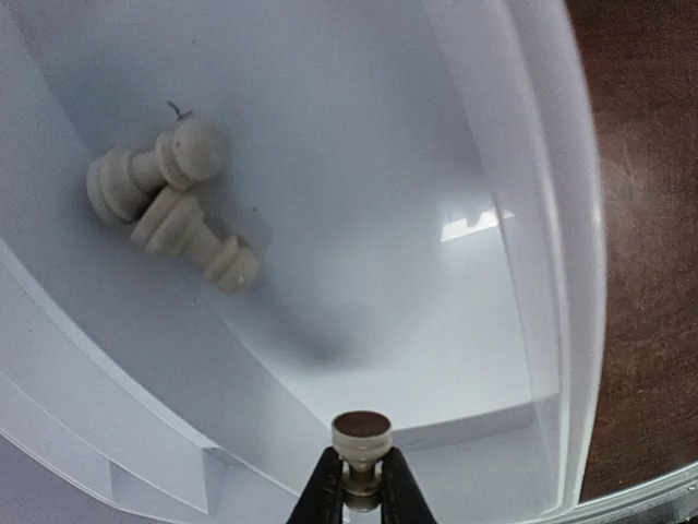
From where the picture was taken, the point at (x=313, y=300) is about 0.091 m away.
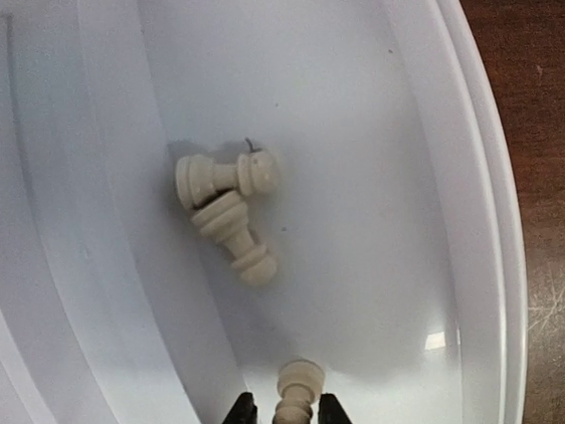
From where the picture was taken, the point at (x=390, y=279) is about 0.096 m away.
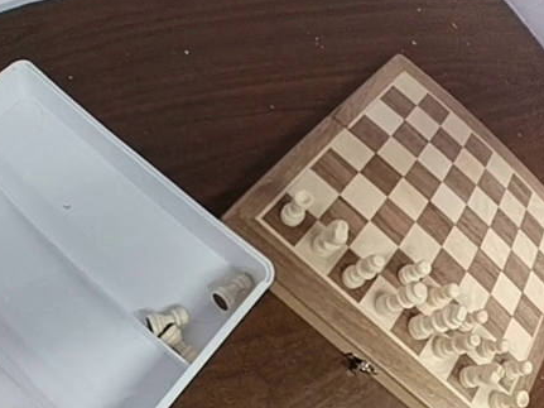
From where the picture was taken, the point at (x=179, y=325) is about 0.268 m away.
